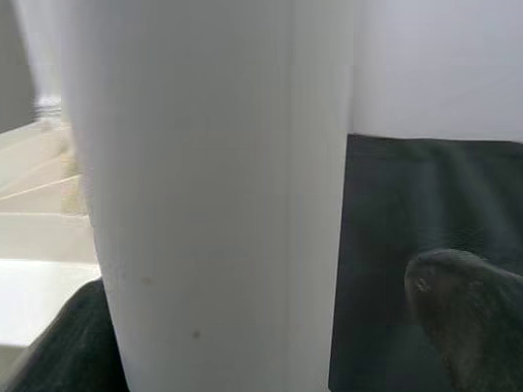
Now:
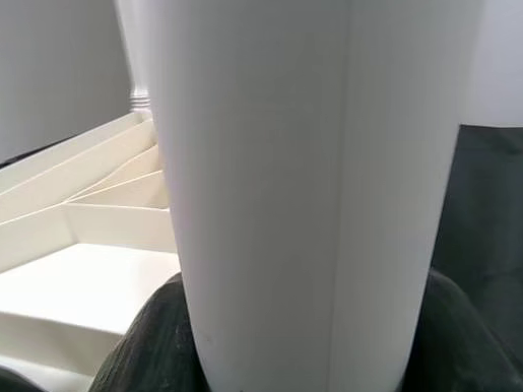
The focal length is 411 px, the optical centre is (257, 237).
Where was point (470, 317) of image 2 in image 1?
on the gripper
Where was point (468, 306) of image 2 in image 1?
on the gripper
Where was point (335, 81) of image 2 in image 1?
out of view
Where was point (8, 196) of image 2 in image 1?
out of view
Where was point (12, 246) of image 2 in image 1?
out of view
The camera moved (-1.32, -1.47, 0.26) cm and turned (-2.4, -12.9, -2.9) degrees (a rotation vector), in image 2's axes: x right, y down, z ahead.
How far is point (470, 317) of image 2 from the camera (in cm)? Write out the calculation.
In image 1: it moves with the camera, so can't triangulate
Depth ≈ 6.2 cm
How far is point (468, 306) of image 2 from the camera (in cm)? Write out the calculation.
In image 1: it moves with the camera, so can't triangulate
Depth ≈ 6.4 cm
